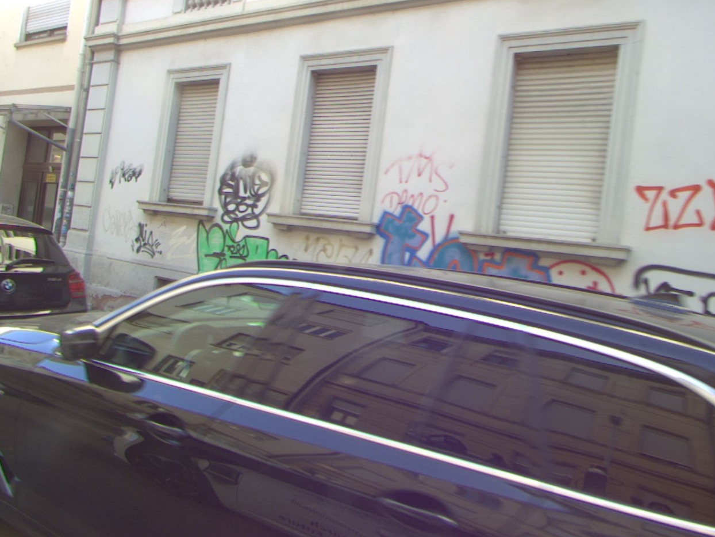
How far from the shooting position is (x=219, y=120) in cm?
827

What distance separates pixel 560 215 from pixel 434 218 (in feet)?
4.42

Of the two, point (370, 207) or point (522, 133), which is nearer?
point (522, 133)

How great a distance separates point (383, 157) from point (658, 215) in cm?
305

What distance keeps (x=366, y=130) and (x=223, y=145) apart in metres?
2.38

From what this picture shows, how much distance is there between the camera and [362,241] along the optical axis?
672 centimetres

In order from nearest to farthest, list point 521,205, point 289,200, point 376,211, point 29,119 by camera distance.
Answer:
point 521,205 → point 376,211 → point 289,200 → point 29,119

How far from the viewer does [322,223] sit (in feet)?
22.6

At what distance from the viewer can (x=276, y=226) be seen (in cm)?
739

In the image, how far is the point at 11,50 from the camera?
479 inches

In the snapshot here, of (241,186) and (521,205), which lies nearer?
(521,205)

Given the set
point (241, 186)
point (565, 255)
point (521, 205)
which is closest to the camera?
point (565, 255)

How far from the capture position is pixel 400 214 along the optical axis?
6421 millimetres

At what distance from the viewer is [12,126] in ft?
39.8

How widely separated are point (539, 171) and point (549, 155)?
0.18m

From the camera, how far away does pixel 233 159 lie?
8.11m

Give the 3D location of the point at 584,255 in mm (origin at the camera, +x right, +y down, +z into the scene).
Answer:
(2116, -121, 5125)

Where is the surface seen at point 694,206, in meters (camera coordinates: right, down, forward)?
(2.91, -0.52, 4.68)

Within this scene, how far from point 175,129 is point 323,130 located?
298 centimetres

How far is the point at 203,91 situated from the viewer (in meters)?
8.79

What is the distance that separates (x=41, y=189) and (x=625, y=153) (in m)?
11.1

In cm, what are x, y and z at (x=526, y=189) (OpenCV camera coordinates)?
(174, -78, 570)
